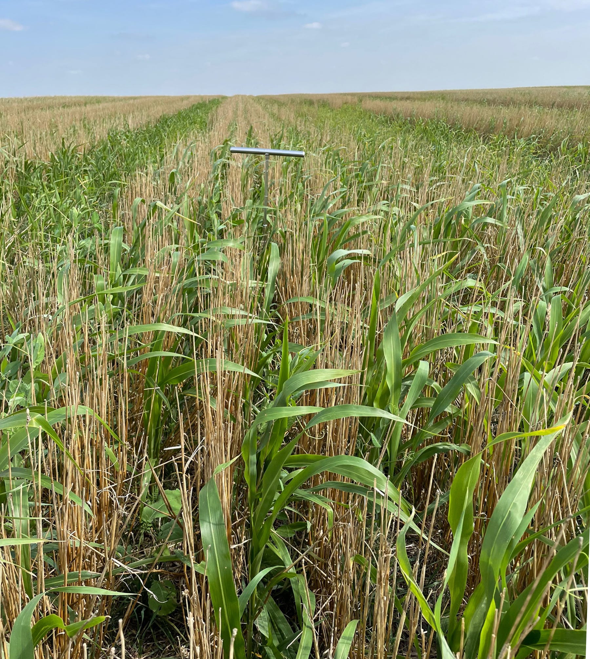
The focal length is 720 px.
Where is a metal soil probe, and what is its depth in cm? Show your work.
Location: (266, 159)
Edge pixels: (263, 149), (265, 223)
Apparent span = √((265 - 263)² + (223 - 149)²) = 74 px
True span ≈ 33.1 cm
Distance = focal length · true span / apparent span = 720 · 33.1 / 74 = 322.1 cm
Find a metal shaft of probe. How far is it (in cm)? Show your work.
Location: (265, 185)
Edge pixels: (265, 226), (266, 153)
Apparent span = √((266 - 265)² + (226 - 153)²) = 73 px
True span ≈ 33.8 cm
Distance = focal length · true span / apparent span = 720 · 33.8 / 73 = 333.4 cm
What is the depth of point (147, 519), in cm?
218.4
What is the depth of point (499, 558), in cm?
168.0
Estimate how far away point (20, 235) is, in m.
3.73
